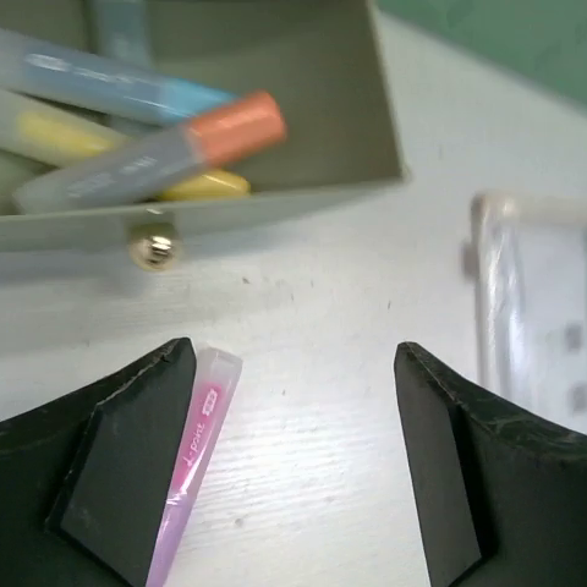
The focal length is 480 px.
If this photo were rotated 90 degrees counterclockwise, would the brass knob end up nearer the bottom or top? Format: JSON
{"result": "bottom"}

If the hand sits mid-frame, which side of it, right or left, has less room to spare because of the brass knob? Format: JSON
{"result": "left"}

